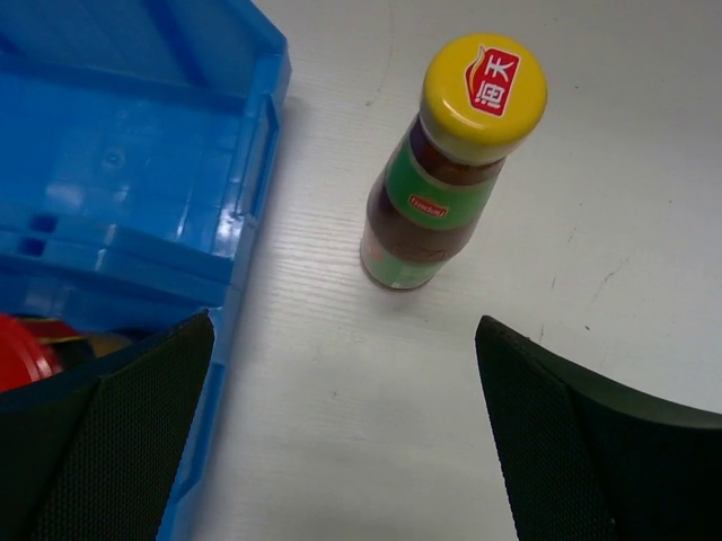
Tell me the distance from the viewpoint to the point at (536, 130). (in centimeters) Digits only.
=> 32.3
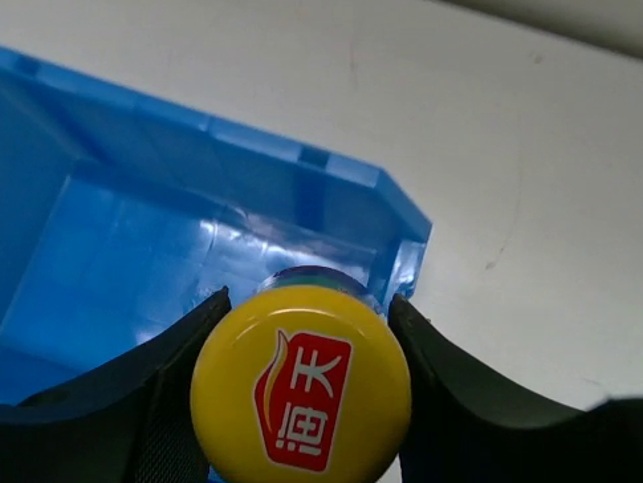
Tell me the distance from the viewpoint to the point at (475, 222). (in centimeters) Digits only.
=> 34.2
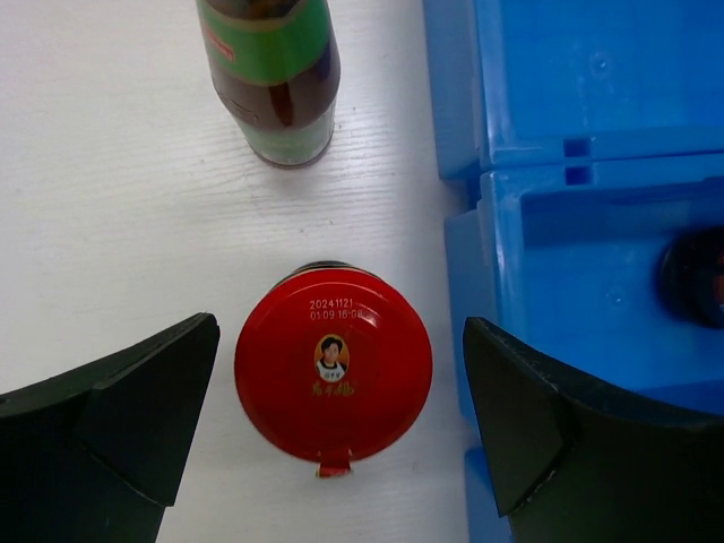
Tell me the distance from the viewpoint to the point at (668, 263). (in centimeters) Digits only.
=> 28.5
